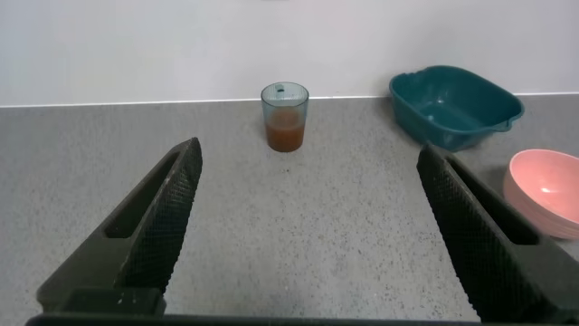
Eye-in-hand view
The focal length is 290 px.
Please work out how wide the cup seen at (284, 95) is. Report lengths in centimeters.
7.3 centimeters.
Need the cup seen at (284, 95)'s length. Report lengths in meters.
0.129 meters.
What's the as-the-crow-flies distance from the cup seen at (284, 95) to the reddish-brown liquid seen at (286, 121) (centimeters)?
7.6 centimeters.
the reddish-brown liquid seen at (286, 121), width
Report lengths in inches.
2.7 inches.
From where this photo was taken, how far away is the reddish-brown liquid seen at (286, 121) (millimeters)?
507 millimeters.
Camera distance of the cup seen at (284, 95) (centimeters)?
55.6 centimeters.
